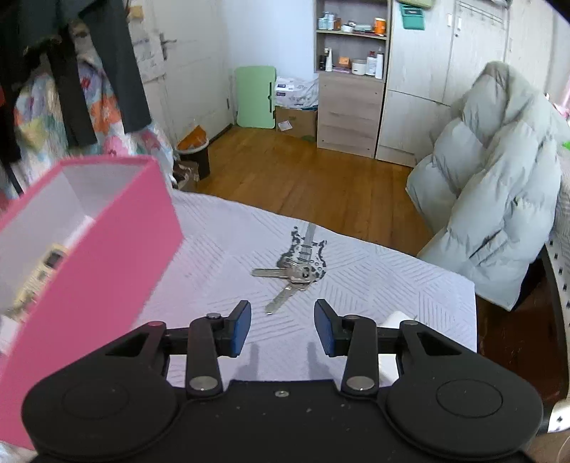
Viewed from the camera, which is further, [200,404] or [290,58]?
[290,58]

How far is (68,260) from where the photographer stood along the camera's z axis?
140 mm

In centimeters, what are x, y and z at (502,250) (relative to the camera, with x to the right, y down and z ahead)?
(58.7, 0.6, 52.4)

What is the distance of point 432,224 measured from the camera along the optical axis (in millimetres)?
755

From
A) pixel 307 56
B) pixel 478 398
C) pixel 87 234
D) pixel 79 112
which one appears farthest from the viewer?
pixel 307 56

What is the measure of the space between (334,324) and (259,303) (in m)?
0.149

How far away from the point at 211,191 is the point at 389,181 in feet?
3.791

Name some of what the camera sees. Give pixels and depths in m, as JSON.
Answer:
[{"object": "keys", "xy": [290, 280], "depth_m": 0.254}, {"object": "wooden floor", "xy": [321, 178], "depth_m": 1.635}, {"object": "white patterned bedspread", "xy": [374, 285], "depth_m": 0.248}, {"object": "grey puffer jacket", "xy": [499, 199], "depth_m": 0.435}]

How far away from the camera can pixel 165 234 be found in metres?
0.258

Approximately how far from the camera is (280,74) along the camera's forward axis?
6.049 feet

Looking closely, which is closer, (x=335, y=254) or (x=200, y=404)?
(x=200, y=404)

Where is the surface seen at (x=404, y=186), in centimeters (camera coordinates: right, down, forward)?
(80.7, -40.3, 158.4)

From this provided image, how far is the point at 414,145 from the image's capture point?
159.2 centimetres

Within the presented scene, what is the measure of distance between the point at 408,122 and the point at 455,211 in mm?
1279

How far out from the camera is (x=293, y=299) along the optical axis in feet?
0.794

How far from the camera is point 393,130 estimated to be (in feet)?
5.202

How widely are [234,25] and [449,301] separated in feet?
7.847

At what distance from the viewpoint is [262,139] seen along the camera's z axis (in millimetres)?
2055
